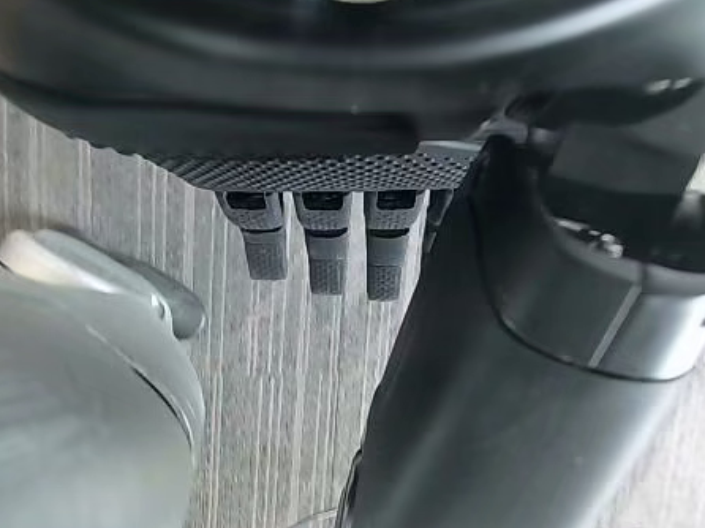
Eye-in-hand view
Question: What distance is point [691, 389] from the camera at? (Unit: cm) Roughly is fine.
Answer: 81 cm.

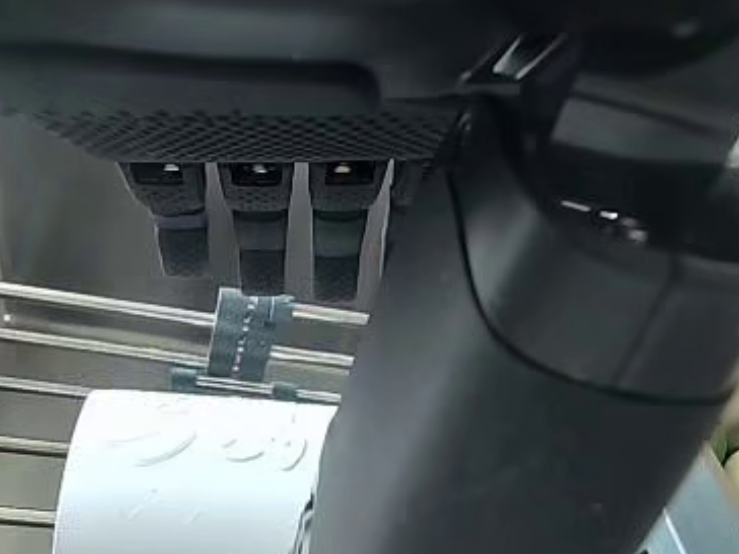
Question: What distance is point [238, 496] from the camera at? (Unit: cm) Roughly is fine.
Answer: 18 cm.

